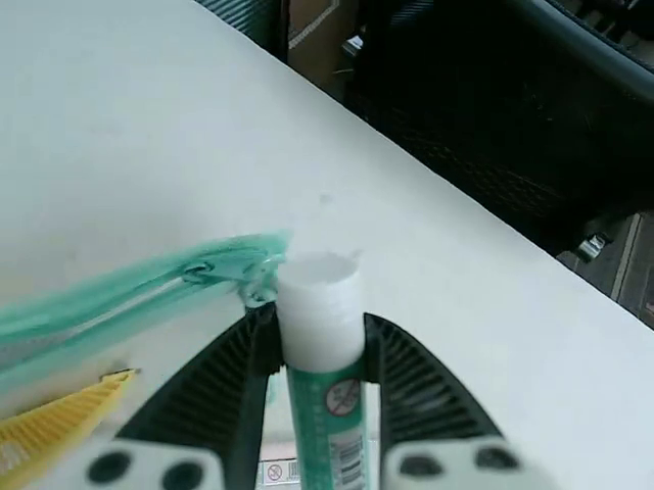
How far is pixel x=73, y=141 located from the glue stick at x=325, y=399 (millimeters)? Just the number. 408
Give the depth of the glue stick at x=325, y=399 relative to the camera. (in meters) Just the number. 0.128
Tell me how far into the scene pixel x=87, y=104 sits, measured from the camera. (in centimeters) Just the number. 44.9
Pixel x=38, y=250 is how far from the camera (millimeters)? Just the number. 375
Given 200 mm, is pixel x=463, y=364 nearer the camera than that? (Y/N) N
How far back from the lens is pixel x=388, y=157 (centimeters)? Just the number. 51.8
